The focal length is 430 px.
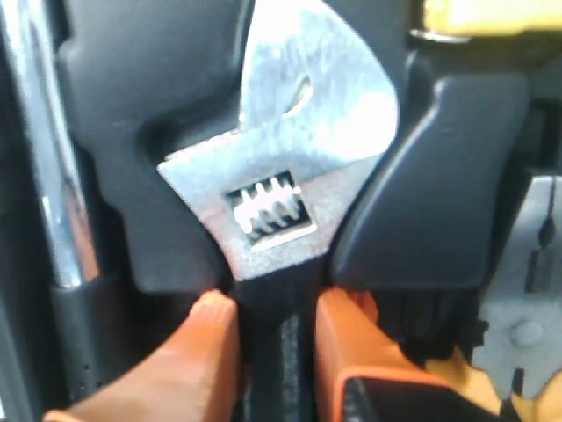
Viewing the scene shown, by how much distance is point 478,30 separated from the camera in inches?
3.24

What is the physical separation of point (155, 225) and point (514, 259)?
8.5cm

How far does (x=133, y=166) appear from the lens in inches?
3.71

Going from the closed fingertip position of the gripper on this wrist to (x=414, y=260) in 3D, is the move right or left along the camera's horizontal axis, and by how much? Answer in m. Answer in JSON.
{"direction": "right", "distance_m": 0.031}

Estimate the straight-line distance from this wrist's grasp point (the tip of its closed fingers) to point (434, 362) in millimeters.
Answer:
46

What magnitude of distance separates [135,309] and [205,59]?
0.069m

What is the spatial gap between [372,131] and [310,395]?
0.223 feet

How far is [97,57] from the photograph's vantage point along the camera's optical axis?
0.086m

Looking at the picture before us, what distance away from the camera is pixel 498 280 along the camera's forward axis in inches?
4.17

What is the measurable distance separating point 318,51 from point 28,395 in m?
0.104

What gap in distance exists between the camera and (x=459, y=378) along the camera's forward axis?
11.7 centimetres

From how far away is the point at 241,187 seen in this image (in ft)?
0.311

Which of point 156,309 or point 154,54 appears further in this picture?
point 156,309

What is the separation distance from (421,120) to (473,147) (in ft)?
0.039

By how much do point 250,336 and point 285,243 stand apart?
0.026 m

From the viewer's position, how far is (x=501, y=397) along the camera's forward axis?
117 millimetres

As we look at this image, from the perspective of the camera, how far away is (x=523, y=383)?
115 millimetres

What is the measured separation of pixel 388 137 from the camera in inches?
3.51

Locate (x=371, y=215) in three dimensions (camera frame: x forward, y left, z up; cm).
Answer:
(9.5, -2.0, -0.5)

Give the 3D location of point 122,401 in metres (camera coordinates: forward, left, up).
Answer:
(0.062, 0.022, -0.030)

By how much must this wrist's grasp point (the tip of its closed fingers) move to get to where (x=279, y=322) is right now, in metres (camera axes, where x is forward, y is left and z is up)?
(-0.016, 0.000, 0.001)

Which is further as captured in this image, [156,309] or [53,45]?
[156,309]

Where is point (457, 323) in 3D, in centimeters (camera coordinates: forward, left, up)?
(11.7, -4.8, -3.5)

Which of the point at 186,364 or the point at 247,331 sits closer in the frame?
the point at 186,364
